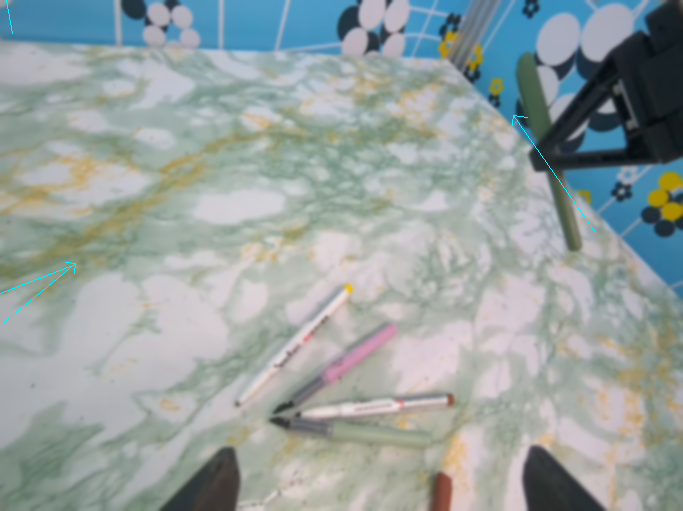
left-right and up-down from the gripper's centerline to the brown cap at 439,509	0.05 m to the right, then 0.16 m down.
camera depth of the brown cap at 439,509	0.24 m.
